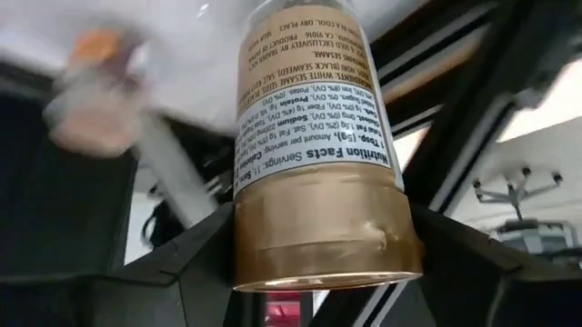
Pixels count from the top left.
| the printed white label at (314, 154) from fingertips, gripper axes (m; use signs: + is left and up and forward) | +0.006, +0.028, -0.015 |
